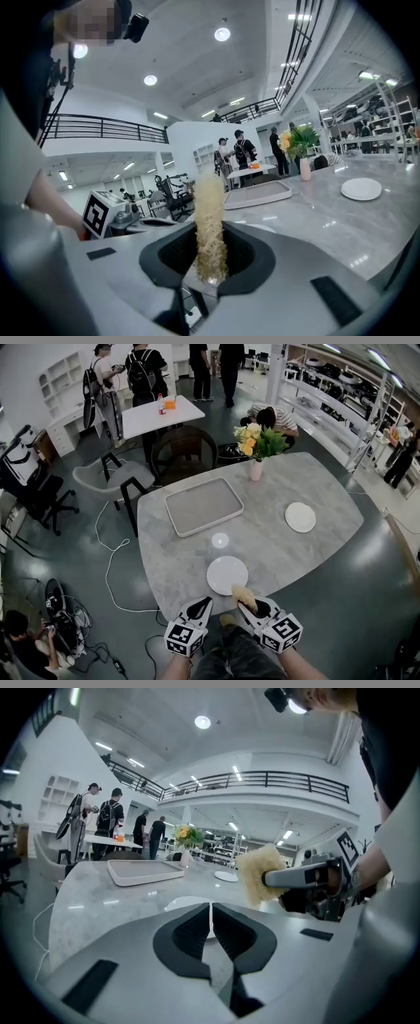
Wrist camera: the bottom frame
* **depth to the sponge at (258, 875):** 13.9 centimeters
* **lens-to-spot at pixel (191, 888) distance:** 38.0 centimeters
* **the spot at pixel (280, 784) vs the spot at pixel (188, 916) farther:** the spot at pixel (280, 784)
